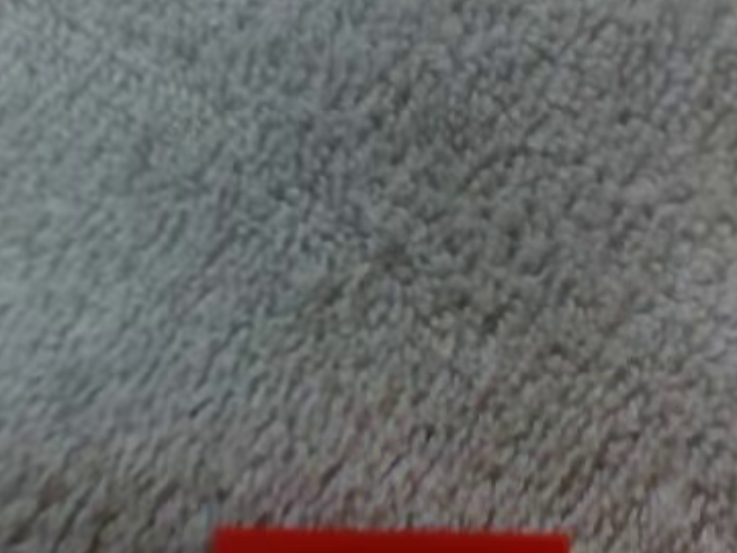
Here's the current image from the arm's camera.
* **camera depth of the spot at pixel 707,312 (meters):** 0.177
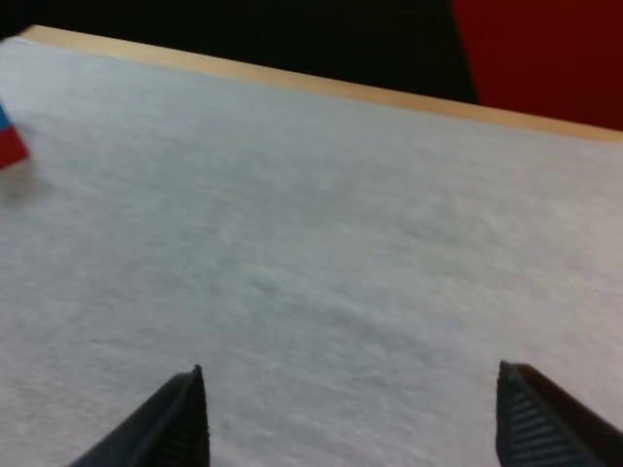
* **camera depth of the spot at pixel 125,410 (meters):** 0.423
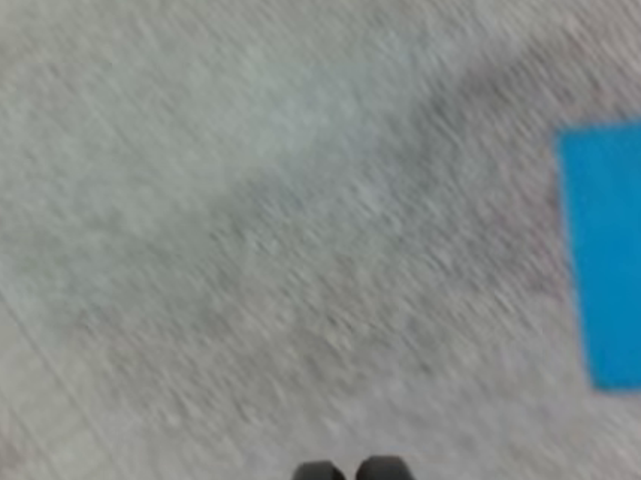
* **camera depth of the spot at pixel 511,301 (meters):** 0.218
